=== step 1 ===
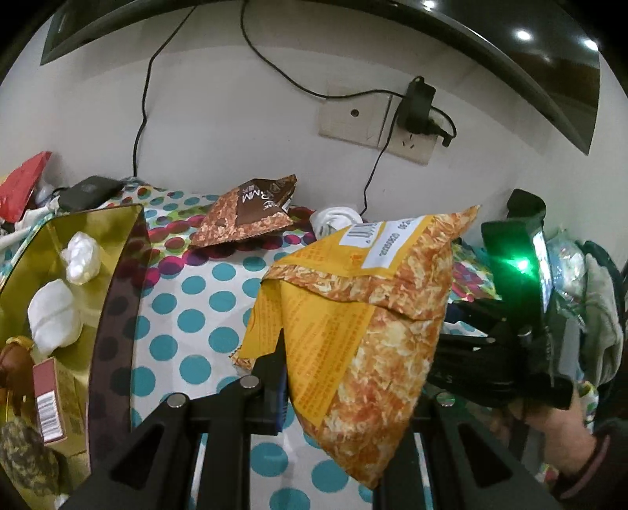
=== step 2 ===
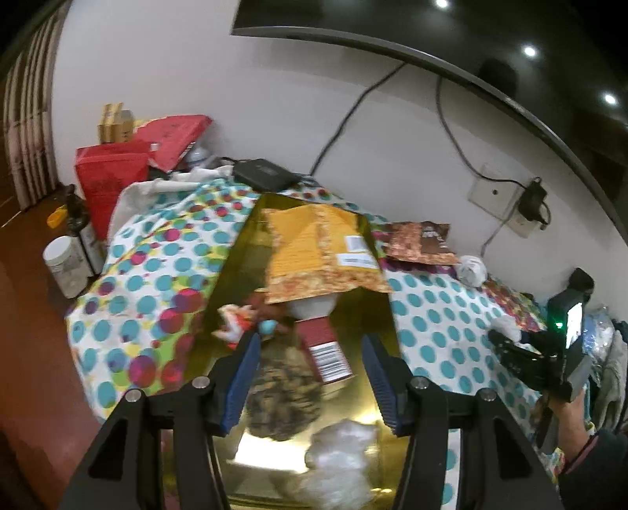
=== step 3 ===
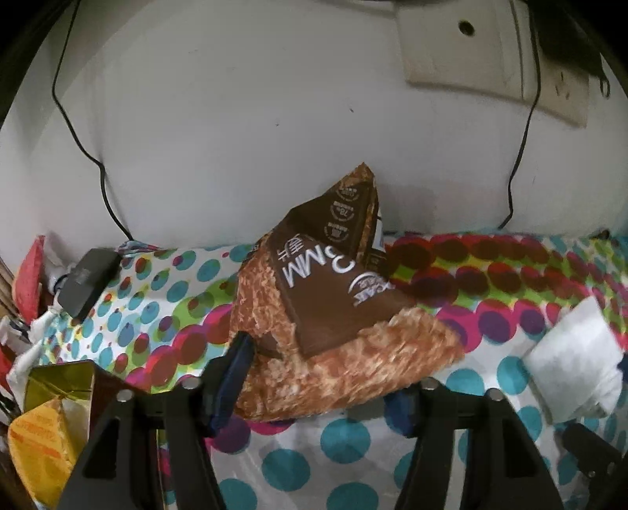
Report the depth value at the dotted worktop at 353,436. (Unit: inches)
~3.9 inches.

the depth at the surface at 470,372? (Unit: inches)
~4.1 inches.

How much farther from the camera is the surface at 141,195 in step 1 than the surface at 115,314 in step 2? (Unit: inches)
4.9 inches.

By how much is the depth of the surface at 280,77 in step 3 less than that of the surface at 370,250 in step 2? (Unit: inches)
7.0 inches.

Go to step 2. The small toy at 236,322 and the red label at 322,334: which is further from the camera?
The red label.

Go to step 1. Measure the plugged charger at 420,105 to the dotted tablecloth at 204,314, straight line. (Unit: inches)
~13.0 inches.

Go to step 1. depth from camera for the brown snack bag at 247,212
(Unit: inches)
~9.8 inches.

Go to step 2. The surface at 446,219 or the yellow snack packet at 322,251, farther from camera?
The surface at 446,219.

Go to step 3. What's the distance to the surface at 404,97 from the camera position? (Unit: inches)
~4.3 inches.

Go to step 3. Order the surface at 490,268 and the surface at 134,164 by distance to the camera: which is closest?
The surface at 490,268.

